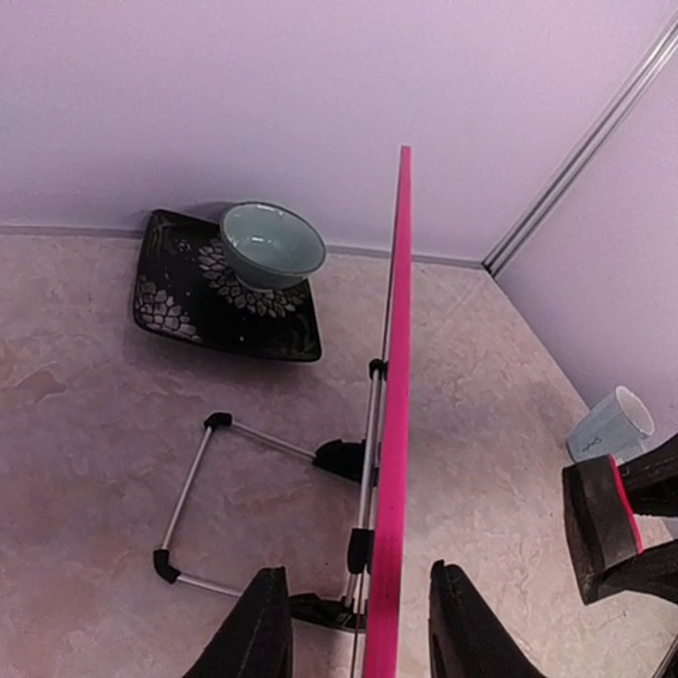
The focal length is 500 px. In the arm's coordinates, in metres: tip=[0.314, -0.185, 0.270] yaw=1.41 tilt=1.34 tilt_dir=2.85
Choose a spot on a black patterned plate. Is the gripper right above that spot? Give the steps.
Black patterned plate: pixel (189, 297)
Where the gripper would land: (359, 587)
Gap right in the picture ≈ -0.056 m
Gap up in the picture ≈ 0.359 m
Picture right, in the arm's axes = (cos(yaw), sin(yaw)) = (cos(1.41), sin(1.41)) = (0.160, 0.987)
Picture up, in the arm's axes = (-sin(yaw), cos(yaw)) = (-0.987, 0.160)
Move = gap right · picture right + gap up · picture up = -0.056 · (0.160, 0.987) + 0.359 · (-0.987, 0.160) = (-0.363, 0.002) m
New position = tip + move = (0.314, -0.185) + (-0.363, 0.002) = (-0.049, -0.183) m
Distance to move = √((-0.363)² + 0.002²) = 0.363 m
Lined up (within 0.02 m)? 0.363 ≥ 0.02, so no
